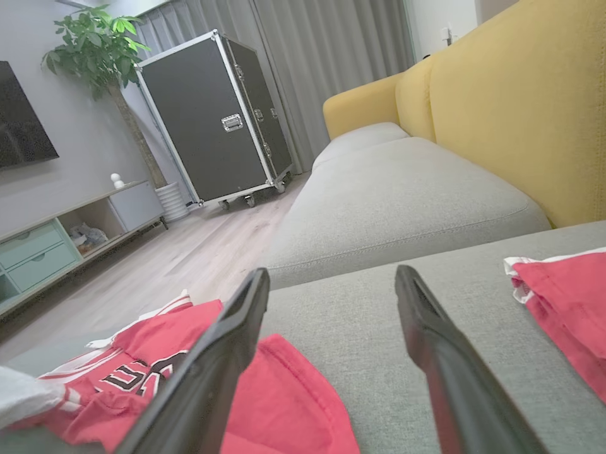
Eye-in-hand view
Distance of the surface at (516, 173) from camera < 1500 mm?
A. Yes B. No
=> A
Estimate how far from the lens the surface at (178, 122) is.
A. 405 mm B. 755 mm C. 2614 mm D. 1404 mm
=> C
depth of the surface at (472, 110)
A. 596 mm B. 861 mm
=> B
If you measured from the camera, would the surface at (327, 91) or the surface at (216, 164) be closer?
A. the surface at (327, 91) B. the surface at (216, 164)
=> B
What's the depth of the surface at (586, 264) in this frame?
A. 214 mm B. 429 mm C. 107 mm D. 860 mm
=> A
